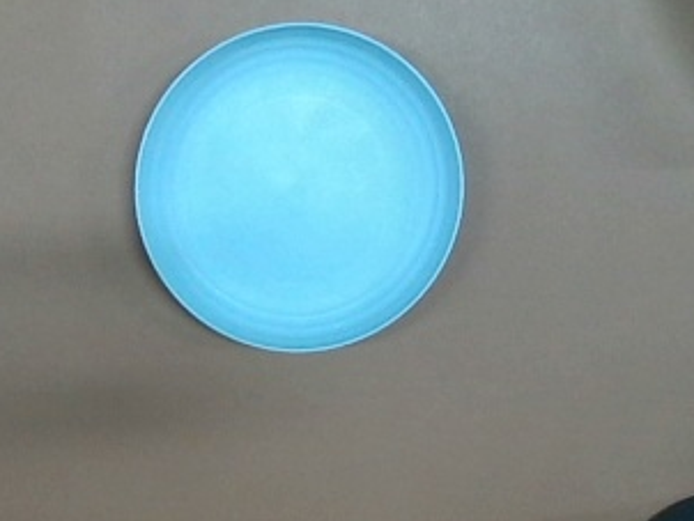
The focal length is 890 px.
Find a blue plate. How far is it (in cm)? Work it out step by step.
Location: (302, 159)
Edges: (136, 187), (463, 187)
Span in the image = 463 - 136 = 327 px
True span: about 20.2 cm
Depth = focal length * true span / span in the image = 890 * 20.2 / 327 = 55.0 cm
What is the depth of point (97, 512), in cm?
60.3
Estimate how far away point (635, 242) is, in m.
0.568
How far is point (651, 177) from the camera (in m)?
0.559
